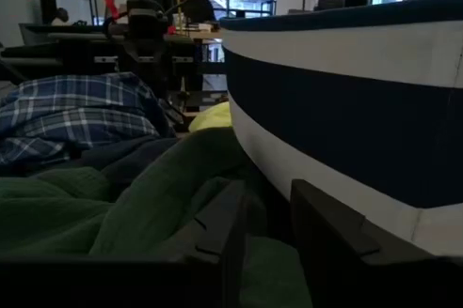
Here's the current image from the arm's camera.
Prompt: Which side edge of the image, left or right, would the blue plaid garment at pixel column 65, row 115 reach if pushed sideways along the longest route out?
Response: right

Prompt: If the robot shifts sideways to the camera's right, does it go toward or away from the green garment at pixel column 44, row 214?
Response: away from

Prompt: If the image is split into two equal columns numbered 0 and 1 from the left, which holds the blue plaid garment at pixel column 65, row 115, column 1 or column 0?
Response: column 0

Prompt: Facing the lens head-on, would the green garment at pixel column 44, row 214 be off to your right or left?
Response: right

